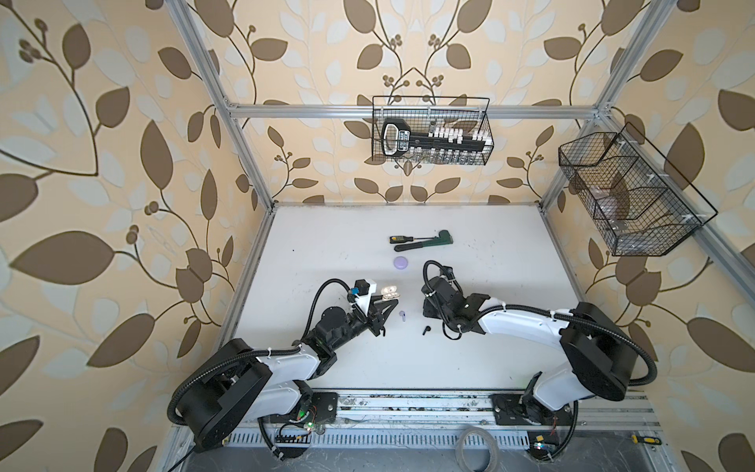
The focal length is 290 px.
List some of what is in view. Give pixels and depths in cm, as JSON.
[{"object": "purple round earbud case", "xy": [400, 262], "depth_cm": 104.0}, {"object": "green handled tool", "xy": [406, 243], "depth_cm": 109.1}]
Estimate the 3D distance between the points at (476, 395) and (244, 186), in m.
1.042
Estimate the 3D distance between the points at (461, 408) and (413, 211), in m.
0.732
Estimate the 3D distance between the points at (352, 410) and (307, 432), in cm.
11.9
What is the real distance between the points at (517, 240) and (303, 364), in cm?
87.9
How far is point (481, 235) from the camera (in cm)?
111.7
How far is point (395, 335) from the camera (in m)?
0.881
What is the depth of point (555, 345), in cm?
48.8
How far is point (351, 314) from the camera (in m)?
0.721
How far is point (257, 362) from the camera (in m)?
0.482
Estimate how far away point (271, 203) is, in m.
1.258
